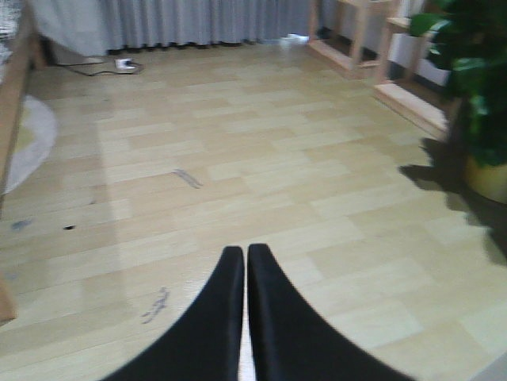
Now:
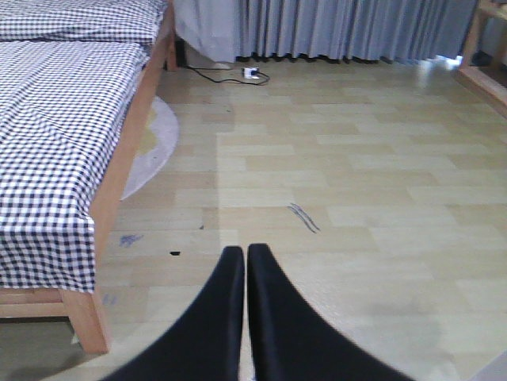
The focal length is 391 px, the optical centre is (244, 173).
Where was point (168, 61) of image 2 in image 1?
[34, 61]
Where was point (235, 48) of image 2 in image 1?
[104, 41]
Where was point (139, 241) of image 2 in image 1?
[31, 224]
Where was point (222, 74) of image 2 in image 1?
[95, 67]
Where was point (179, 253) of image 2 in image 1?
[73, 227]
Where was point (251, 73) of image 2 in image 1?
[125, 64]
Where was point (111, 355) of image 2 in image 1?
[19, 319]
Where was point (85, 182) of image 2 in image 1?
out of view
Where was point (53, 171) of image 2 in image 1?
out of view
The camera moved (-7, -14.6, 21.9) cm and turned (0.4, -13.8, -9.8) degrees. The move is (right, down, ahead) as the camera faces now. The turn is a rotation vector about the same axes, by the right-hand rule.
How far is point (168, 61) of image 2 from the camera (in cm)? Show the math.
Match in image 1: (34, 61)
Lens distortion: small
Without the rotation = (34, 61) rotated by (-0.4, 13.8, 9.8) degrees = (162, 50)
Shift in y = 50 - 61 = -11 px
Pixels from centre = 50 - 173 = -123 px
Depth = (focal length * move down - pixels from centre * move ahead) / shift = (391 * (-14.6) - (-123) * 21.9) / (-11) = (-5708.6 - (-2693.7)) / (-11) = -3014.9 / (-11) = 274.1 cm
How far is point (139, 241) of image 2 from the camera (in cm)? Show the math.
Match in image 1: (31, 224)
Lens distortion: small
Without the rotation = (31, 224) rotated by (-0.4, 13.8, 9.8) degrees = (135, 196)
Shift in y = 196 - 241 = -45 px
Pixels from centre = 196 - 173 = 23 px
Depth = (focal length * move down - pixels from centre * move ahead) / shift = (391 * (-14.6) - 23 * 21.9) / (-45) = (-5708.6 - 503.7) / (-45) = -6212.3 / (-45) = 138.1 cm
